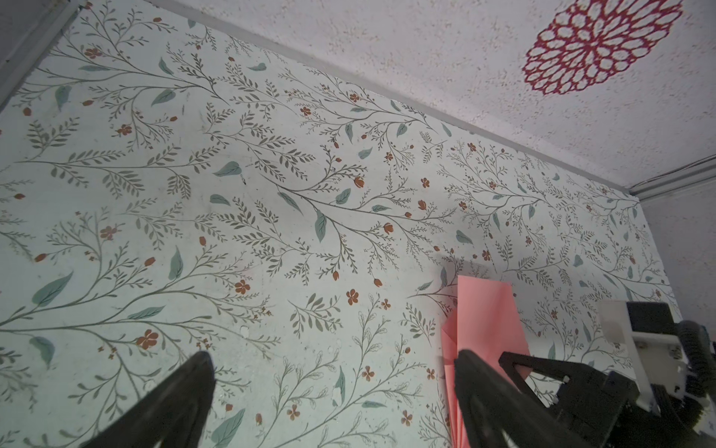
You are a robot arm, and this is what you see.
- Farther one, point <184, 72> or point <433, 157>?
(A) point <184, 72> (B) point <433, 157>
- B
- Estimate the distance between the camera and the plane seen at <484, 317>.
(A) 30.7 centimetres (B) 14.7 centimetres
- A
- If I'm looking through this camera, how far away is point <121, 423>?
(A) 23.2 centimetres (B) 12.1 centimetres (C) 6.3 centimetres
- C
- In terms of distance from the camera, by what margin does point <583, 37> exceed point <165, 336>?
(A) 13.7 centimetres (B) 8.6 centimetres (C) 21.7 centimetres
- A
- Camera distance of point <402, 388>?
(A) 28.7 centimetres (B) 72.6 centimetres (C) 115.4 centimetres (D) 45.7 centimetres
- A
- How far off is point <121, 423> from point <433, 157>?
(A) 89.0 centimetres (B) 63.2 centimetres (C) 44.8 centimetres
- C
- Based on this photo, what's the distance between the plane seen at <484, 317> and point <184, 72>?
(A) 97.2 centimetres (B) 24.0 centimetres (C) 48.3 centimetres
- C
